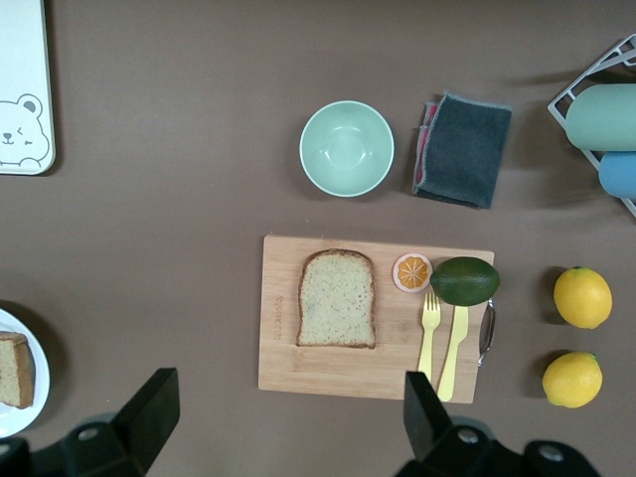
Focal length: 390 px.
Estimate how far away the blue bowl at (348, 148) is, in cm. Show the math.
Actual size ≈ 12.2 cm
Edges: (346, 100), (346, 196)
Size in pixels = 196 - 100 = 96 px
Distance = focal length · actual size / size in pixels = 390 · 12.2 / 96 = 49.6 cm
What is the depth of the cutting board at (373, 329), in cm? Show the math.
Actual size ≈ 24.0 cm
Edges: (369, 396), (379, 243)
Size in pixels = √((379 - 369)² + (396 - 243)²) = 153 px
Distance = focal length · actual size / size in pixels = 390 · 24.0 / 153 = 61.2 cm
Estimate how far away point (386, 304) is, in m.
0.566
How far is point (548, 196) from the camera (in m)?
0.549
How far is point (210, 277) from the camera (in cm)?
57.8
